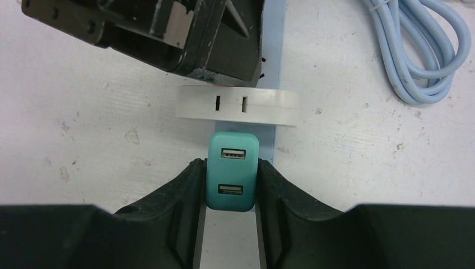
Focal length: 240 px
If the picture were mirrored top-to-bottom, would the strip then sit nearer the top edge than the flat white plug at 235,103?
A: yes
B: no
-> B
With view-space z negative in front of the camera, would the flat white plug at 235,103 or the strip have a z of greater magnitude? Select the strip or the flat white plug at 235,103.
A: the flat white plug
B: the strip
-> B
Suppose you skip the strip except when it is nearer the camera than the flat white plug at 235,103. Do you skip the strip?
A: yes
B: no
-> A
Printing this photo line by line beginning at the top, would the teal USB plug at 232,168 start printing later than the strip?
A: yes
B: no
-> A
